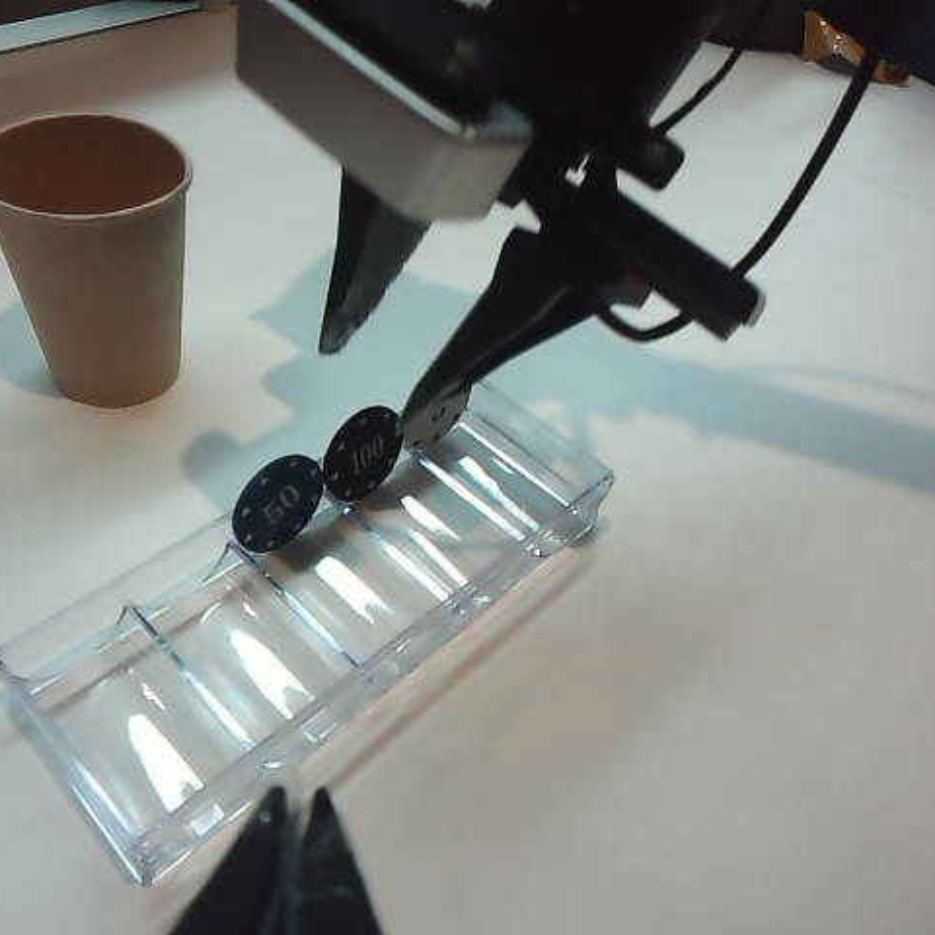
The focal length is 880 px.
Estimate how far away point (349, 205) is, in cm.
27.1
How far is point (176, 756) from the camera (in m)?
0.257
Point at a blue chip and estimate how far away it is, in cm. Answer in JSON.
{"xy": [277, 505], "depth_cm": 29.9}
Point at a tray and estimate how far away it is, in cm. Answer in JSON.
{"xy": [113, 731], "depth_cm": 26.1}
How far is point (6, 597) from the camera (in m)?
0.292
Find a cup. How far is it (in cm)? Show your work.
Location: (88, 254)
Edge pixels: (18, 289), (184, 218)
Apparent size = sqrt((184 - 18)^2 + (289 - 218)^2) = 181 px
True size: about 6.5 cm
Distance from the camera = focal length * true size / apparent size = 880 * 6.5 / 181 = 31.6 cm
